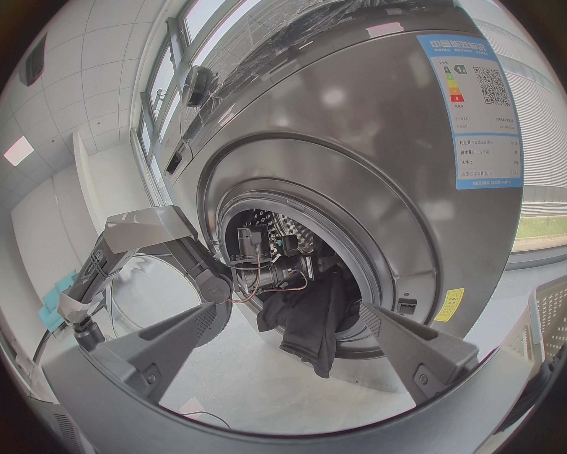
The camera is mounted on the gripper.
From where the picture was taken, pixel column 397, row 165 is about 0.088 m away.
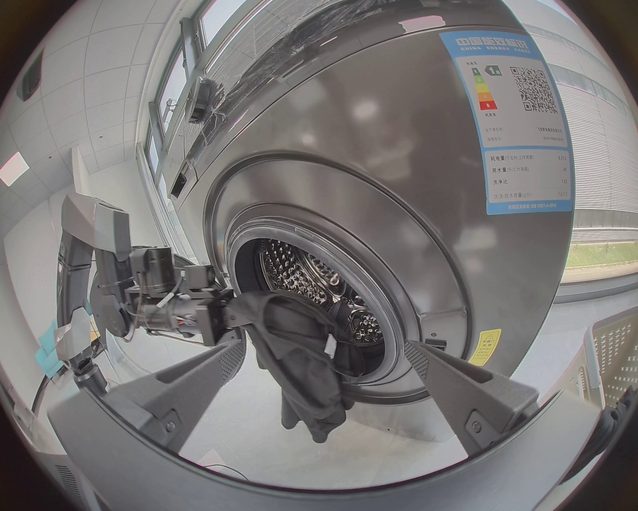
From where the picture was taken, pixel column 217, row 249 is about 0.300 m away.
